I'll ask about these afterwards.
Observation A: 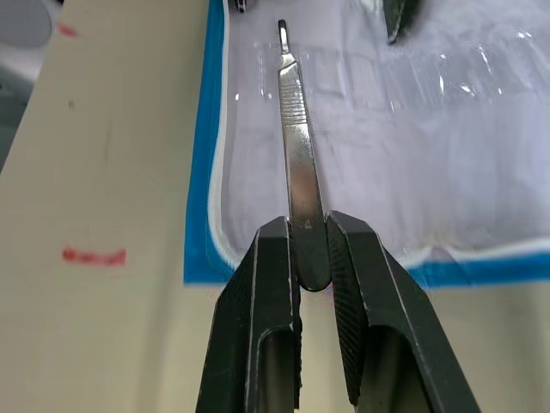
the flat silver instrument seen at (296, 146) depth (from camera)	0.122 metres
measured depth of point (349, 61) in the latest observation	0.166 metres
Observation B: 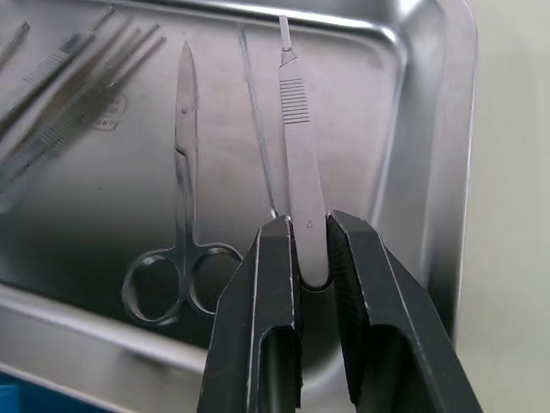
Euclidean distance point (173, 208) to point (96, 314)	0.044 metres
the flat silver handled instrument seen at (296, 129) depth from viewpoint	0.114 metres
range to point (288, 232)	0.083 metres
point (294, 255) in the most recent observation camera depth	0.080 metres
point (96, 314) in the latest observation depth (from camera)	0.112 metres
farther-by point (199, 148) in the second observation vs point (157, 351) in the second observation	0.036 metres
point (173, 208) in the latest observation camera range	0.131 metres
